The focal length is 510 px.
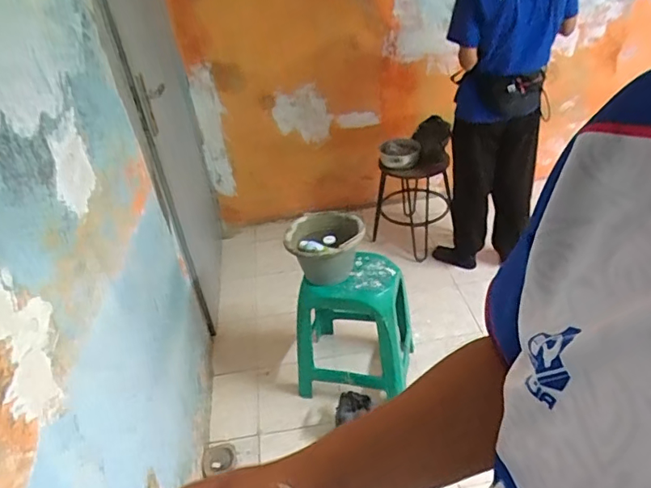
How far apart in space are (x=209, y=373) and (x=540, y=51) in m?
1.690

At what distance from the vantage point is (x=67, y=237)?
103.1 cm

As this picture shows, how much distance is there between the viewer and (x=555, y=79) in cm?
255.9

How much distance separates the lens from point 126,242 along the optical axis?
4.555 feet

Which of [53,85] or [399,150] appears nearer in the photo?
[53,85]

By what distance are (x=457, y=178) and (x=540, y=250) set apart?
6.708ft

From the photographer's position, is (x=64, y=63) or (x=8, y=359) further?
(x=64, y=63)

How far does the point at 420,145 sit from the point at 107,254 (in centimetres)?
160.8

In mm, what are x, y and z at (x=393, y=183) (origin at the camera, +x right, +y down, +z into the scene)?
(339, -304, 2536)

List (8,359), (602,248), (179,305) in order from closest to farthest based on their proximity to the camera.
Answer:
(602,248), (8,359), (179,305)

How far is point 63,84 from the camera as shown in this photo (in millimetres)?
1128

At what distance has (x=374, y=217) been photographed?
2734 mm

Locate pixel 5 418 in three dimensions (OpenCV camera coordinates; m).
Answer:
(-0.459, 0.250, 0.728)

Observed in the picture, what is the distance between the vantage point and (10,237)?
0.814m

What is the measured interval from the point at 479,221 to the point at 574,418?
218.1 cm

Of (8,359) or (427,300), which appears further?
(427,300)

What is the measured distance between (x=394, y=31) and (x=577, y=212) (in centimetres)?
222.4

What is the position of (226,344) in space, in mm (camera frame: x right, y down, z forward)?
(-411, 420, 2123)

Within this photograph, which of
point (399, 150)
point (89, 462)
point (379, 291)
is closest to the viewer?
point (89, 462)

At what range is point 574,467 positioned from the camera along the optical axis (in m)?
0.223

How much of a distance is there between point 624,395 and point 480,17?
174.2cm

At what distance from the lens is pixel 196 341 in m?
1.933

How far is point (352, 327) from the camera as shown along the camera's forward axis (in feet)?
6.855
